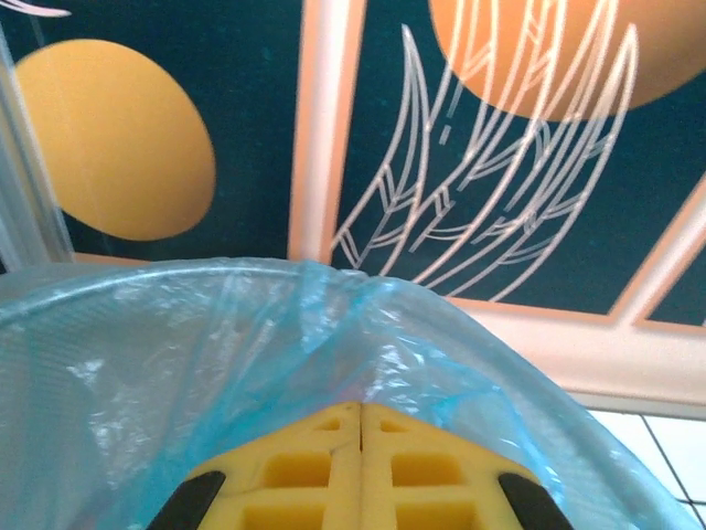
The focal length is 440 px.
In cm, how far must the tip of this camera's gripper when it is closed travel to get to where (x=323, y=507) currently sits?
3.7

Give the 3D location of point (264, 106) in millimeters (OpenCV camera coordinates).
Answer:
(-68, -126, 341)

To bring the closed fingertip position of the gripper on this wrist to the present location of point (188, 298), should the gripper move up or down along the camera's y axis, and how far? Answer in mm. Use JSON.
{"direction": "up", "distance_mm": 20}

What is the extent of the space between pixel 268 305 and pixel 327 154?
202 millimetres

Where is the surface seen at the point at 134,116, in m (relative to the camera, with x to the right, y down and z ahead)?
(-0.175, -0.121, 0.349)

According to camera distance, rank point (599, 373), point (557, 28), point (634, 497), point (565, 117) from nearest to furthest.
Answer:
point (634, 497) < point (557, 28) < point (565, 117) < point (599, 373)

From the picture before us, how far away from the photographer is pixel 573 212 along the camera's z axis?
393mm

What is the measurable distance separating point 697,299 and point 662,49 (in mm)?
279

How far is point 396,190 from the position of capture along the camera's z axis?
1.260 feet

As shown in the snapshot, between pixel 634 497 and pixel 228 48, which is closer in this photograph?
pixel 634 497

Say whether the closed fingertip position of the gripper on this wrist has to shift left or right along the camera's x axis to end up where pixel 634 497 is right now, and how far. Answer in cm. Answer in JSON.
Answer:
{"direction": "right", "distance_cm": 8.6}

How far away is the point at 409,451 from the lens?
0.233 ft

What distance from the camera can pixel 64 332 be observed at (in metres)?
0.172

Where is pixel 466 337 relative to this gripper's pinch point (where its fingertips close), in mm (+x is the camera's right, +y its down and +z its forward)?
(47, -5, 90)

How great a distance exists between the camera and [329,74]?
324 mm

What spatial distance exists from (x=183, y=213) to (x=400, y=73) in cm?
23.0

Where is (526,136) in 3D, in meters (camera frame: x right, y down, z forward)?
(0.142, -0.106, 0.351)

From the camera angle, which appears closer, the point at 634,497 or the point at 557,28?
the point at 634,497

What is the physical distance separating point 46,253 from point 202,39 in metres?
0.257

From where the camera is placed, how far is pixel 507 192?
383 mm

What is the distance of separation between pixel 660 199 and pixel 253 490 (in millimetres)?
441

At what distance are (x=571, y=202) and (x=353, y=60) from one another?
22.8 cm

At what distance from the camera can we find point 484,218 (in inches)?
15.73

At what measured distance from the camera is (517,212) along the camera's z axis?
394 mm

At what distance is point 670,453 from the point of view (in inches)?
18.71

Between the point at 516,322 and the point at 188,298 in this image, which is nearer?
the point at 188,298

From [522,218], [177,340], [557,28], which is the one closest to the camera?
[177,340]
